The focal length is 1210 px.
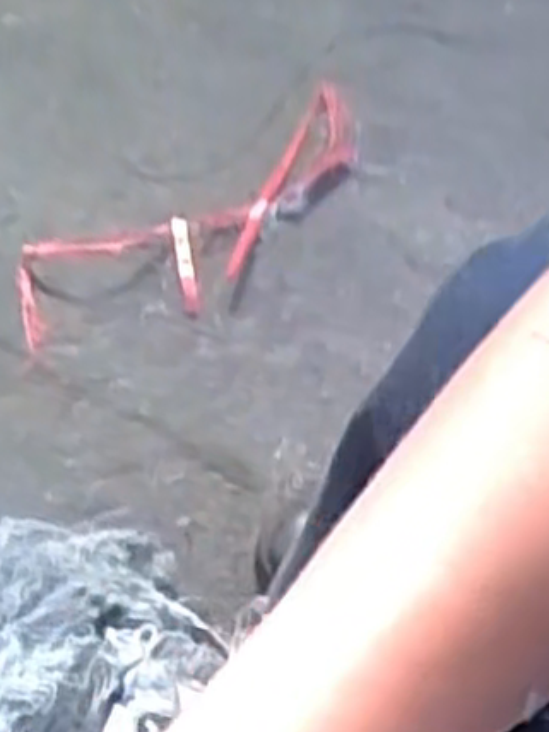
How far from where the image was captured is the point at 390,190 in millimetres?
1033

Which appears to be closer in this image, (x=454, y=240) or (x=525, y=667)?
(x=525, y=667)

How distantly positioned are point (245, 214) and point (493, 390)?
74.4cm

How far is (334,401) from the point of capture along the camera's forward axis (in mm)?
916

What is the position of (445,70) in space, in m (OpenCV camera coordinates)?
(0.153, -0.258, 1.132)

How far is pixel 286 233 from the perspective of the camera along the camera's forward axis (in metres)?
1.00

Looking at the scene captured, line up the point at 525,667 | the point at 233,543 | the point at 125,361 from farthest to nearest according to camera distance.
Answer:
the point at 125,361
the point at 233,543
the point at 525,667

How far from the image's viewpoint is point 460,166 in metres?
1.05

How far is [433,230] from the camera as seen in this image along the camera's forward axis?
39.69 inches

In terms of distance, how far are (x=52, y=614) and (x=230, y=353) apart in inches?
13.48

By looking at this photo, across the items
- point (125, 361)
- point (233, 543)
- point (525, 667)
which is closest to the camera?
point (525, 667)

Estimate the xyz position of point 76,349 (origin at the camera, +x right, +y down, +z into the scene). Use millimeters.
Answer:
(-152, -11, 945)

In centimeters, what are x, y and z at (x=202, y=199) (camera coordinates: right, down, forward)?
(-6.0, -13.6, 105.3)

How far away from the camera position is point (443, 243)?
1.00 metres

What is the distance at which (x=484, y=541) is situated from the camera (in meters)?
0.25

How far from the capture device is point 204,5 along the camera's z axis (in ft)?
3.84

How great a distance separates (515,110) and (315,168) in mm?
183

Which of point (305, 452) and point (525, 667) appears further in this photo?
point (305, 452)

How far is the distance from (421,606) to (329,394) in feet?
2.20

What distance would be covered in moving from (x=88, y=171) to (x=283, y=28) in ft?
0.77

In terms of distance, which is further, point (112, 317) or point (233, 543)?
point (112, 317)

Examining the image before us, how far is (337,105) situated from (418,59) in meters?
0.10

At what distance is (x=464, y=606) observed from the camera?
253mm
